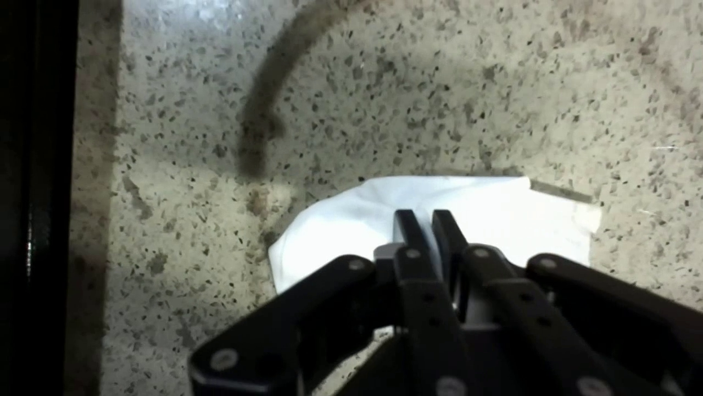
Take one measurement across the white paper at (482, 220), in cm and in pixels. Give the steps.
True size ~ 15.9 cm
Opposite edges: (276, 240), (601, 210)
Size in the image = sqrt((601 - 276)**2 + (240 - 210)**2) = 326 px
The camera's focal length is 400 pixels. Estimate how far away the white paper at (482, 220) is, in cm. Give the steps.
Depth = focal length * true size / size in the image = 400 * 15.9 / 326 = 19.5 cm
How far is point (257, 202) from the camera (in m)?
0.198
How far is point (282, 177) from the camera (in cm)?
19.6
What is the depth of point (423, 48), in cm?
18.8
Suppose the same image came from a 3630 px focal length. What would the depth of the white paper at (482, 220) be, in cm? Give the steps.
Depth = focal length * true size / size in the image = 3630 * 15.9 / 326 = 177.0 cm
